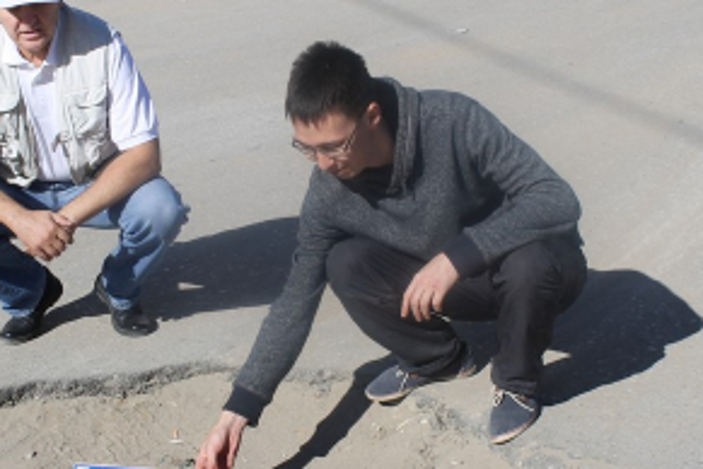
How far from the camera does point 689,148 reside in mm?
6595

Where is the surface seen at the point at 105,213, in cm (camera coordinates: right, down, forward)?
(-84, -7, 479)

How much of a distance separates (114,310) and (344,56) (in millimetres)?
1769

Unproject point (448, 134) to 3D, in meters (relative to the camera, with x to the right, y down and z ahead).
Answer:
(0.26, -0.27, 3.78)

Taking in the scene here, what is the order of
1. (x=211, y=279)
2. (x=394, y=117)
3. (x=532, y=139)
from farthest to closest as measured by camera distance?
(x=532, y=139) > (x=211, y=279) > (x=394, y=117)

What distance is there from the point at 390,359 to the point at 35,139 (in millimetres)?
1382

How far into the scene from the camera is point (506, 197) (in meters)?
3.93

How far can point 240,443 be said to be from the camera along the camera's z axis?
4.13 metres

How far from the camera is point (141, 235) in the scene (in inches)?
184

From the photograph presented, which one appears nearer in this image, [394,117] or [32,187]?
[394,117]

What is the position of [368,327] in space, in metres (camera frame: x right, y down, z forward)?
(0.05, 0.28, 4.21)

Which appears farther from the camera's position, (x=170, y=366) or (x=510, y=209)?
(x=170, y=366)

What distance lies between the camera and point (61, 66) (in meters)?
4.55

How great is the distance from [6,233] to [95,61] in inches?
26.0

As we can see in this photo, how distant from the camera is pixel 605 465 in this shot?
386cm

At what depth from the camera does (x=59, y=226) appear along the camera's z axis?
4353mm

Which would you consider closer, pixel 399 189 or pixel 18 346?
pixel 399 189

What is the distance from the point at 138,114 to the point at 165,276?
0.99 m

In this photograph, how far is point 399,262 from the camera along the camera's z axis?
402cm

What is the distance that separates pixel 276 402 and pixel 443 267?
102 cm

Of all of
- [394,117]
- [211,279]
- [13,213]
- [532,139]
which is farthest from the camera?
[532,139]

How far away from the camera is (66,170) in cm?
472

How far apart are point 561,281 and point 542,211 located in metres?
0.23
